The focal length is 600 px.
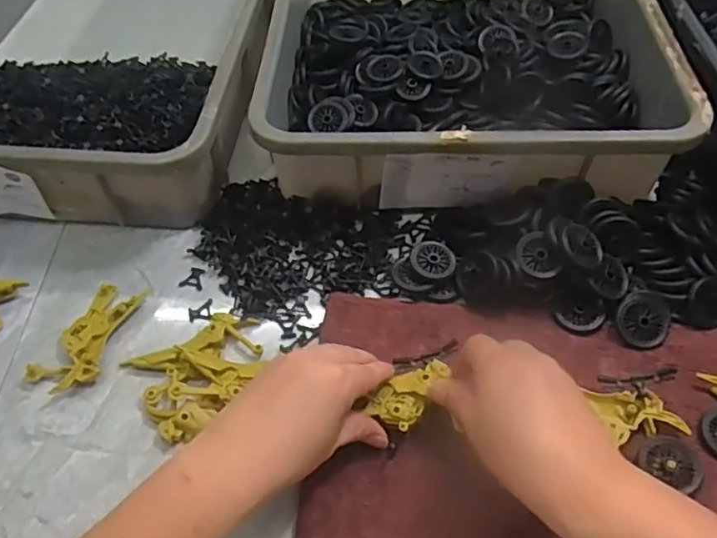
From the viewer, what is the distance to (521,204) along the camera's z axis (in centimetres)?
48.5

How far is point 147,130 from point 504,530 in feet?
1.548

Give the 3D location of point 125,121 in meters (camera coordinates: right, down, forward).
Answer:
(-0.237, -0.150, 0.595)

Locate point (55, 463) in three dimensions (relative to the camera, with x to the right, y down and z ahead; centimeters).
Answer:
(-21.4, 13.7, 41.2)

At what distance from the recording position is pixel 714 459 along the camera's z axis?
400mm

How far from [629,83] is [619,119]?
0.050m

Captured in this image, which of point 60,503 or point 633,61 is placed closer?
point 60,503

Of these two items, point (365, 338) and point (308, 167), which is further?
point (308, 167)

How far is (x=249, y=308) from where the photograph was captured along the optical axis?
47.9 centimetres

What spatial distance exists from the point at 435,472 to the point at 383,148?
0.780ft

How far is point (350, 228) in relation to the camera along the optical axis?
20.72 inches

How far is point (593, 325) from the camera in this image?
463 millimetres

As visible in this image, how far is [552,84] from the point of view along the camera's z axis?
58.2cm

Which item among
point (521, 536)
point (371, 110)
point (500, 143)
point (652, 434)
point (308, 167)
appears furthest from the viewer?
point (371, 110)

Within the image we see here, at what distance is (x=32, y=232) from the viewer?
544 mm

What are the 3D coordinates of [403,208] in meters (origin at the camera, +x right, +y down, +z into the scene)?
(0.040, -0.055, 0.540)

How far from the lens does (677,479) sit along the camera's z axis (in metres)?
0.388

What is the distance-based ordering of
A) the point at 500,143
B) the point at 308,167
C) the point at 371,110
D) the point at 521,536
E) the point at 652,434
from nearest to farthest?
the point at 521,536
the point at 652,434
the point at 500,143
the point at 308,167
the point at 371,110

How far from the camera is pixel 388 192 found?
1.696 ft

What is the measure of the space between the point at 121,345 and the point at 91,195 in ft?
0.448

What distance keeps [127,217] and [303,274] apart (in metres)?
0.168

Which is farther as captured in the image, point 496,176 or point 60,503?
point 496,176

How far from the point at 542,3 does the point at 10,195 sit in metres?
0.594
